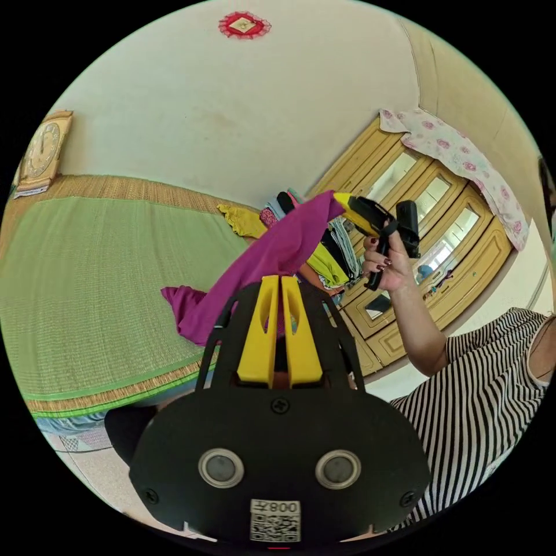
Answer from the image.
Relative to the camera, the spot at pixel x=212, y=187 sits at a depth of 1073 millimeters.
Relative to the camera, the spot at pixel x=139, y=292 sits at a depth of 393 millimeters.
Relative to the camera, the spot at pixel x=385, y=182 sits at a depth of 1290 millimeters.
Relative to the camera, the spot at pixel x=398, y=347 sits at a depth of 1409 millimeters.
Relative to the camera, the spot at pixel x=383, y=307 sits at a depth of 1501 millimeters.
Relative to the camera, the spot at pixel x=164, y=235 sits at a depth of 590 millimeters.
